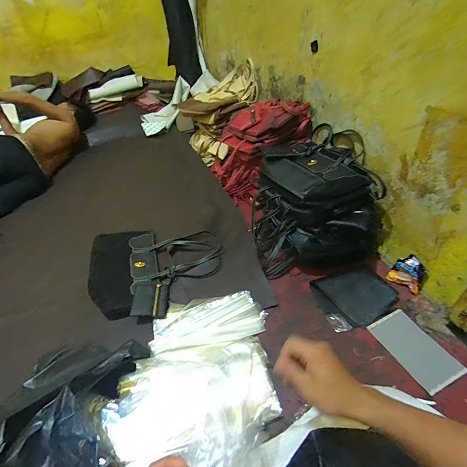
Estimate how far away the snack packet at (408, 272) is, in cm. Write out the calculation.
Edge pixels: (387, 273), (420, 290)
Actual span ~ 11.6 cm
Span in pixels = sqrt((420 - 387)**2 + (290 - 273)**2) = 37 px
Focal length ~ 280 px
Depth = focal length * actual span / span in pixels = 280 * 11.6 / 37 = 87.8 cm
